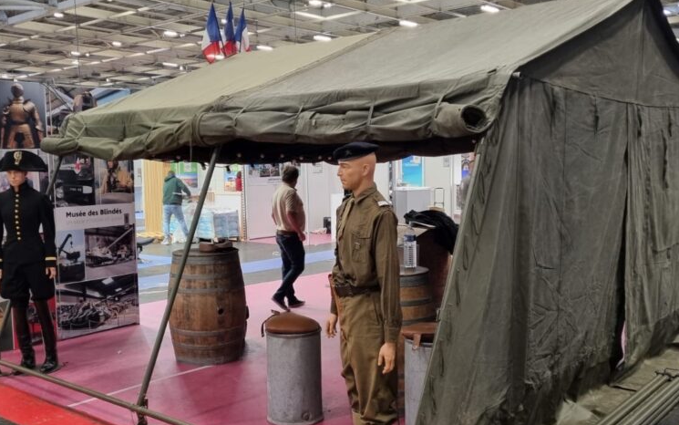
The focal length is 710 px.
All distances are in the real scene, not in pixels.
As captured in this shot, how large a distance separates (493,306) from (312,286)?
22.6ft

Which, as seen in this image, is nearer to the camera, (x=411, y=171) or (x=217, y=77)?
(x=217, y=77)

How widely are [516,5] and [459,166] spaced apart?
4623mm

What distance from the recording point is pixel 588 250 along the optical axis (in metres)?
4.78

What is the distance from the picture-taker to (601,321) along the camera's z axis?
16.6 feet

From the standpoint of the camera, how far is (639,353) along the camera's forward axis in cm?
565

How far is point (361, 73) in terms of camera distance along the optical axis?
459 cm

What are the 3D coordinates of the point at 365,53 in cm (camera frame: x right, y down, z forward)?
(19, -119, 533)

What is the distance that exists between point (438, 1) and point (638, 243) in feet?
37.2

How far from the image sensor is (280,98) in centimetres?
431

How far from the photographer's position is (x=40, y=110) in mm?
7181

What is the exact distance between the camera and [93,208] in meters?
7.51

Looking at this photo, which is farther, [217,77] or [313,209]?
[313,209]

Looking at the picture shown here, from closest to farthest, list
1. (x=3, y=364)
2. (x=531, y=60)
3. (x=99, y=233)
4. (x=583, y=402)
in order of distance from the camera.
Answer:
1. (x=531, y=60)
2. (x=583, y=402)
3. (x=3, y=364)
4. (x=99, y=233)

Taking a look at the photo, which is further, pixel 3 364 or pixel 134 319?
pixel 134 319

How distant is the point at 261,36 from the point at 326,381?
1484 centimetres

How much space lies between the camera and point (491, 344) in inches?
150

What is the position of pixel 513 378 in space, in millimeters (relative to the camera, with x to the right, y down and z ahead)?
(992, 944, 4018)

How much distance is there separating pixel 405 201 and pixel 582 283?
11.2 meters

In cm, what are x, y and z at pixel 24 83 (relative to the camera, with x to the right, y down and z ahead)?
(-318, -130, 709)

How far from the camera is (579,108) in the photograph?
459 cm

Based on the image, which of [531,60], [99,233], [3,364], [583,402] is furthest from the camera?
[99,233]

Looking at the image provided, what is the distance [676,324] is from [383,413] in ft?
13.1
